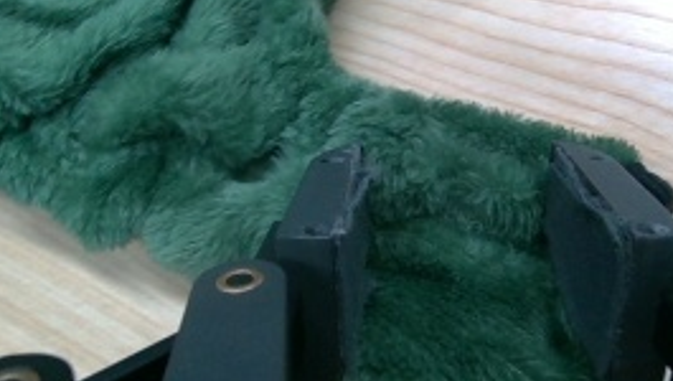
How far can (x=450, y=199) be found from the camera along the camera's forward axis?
0.097 metres

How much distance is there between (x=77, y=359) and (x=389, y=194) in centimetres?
8.0

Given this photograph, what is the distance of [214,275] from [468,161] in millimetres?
49

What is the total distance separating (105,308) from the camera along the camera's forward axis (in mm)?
134

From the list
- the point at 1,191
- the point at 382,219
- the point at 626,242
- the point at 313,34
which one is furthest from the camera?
the point at 1,191

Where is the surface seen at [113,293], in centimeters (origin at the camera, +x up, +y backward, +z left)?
(-2.3, -13.5, 5.0)

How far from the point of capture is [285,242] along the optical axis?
7.4cm

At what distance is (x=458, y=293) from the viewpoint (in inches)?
3.61

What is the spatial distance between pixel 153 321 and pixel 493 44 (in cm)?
10.5

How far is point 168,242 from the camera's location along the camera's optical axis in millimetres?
105

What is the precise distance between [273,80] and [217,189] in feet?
0.083

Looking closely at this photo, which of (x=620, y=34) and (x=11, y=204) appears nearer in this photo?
(x=620, y=34)

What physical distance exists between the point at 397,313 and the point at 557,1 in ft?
0.331

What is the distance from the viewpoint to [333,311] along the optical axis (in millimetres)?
75

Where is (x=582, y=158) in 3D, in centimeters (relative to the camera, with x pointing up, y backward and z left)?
(0.5, -8.7, -4.1)

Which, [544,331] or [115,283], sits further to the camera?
[115,283]

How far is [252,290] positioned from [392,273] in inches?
1.34

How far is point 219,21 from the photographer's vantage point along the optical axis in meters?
0.141

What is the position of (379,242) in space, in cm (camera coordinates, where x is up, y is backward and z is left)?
(-0.9, -9.7, -0.8)

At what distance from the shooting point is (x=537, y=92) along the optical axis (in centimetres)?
13.0

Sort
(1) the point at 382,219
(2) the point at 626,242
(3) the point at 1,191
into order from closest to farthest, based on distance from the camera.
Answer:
(2) the point at 626,242 → (1) the point at 382,219 → (3) the point at 1,191

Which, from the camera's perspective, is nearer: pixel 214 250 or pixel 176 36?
pixel 214 250

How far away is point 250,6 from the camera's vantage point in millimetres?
142
